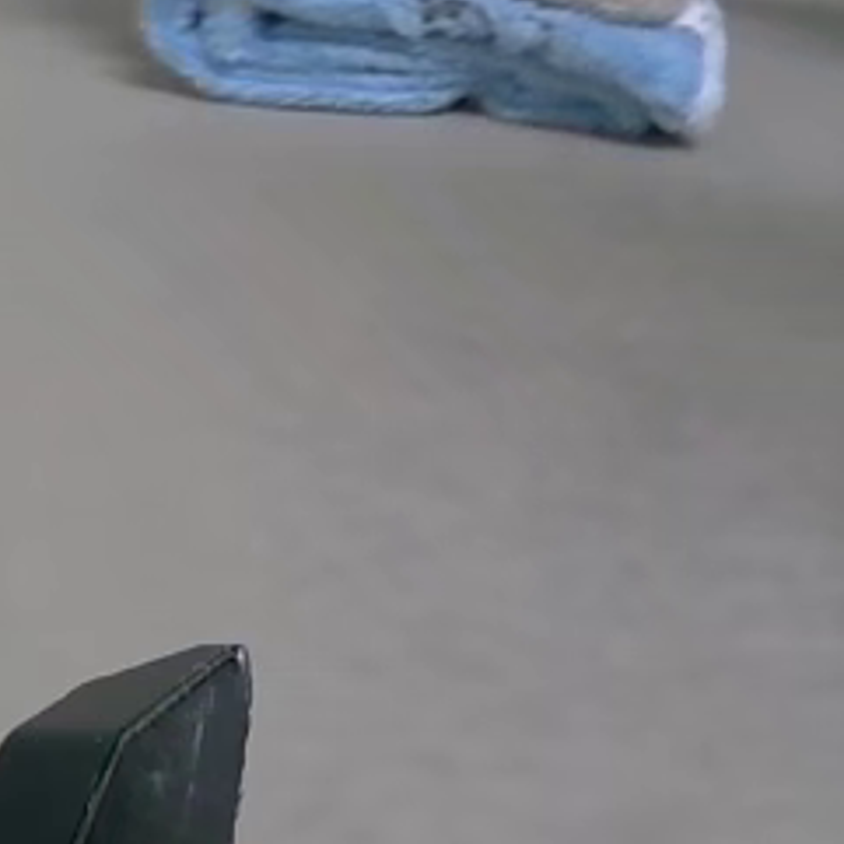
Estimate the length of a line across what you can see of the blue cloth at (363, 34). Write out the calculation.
Actual size ≈ 16.1 cm
Edges: (146, 15), (721, 67)
Size in pixels = √((721 - 146)² + (67 - 15)²) = 577 px
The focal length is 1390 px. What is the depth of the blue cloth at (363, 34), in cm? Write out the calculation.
Depth = focal length × actual size / size in pixels = 1390 × 16.1 / 577 = 38.8 cm
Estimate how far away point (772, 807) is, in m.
0.178
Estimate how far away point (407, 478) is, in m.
0.235
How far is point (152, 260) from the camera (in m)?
0.300
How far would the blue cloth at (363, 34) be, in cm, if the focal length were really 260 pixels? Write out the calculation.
Depth = focal length × actual size / size in pixels = 260 × 16.1 / 577 = 7.3 cm
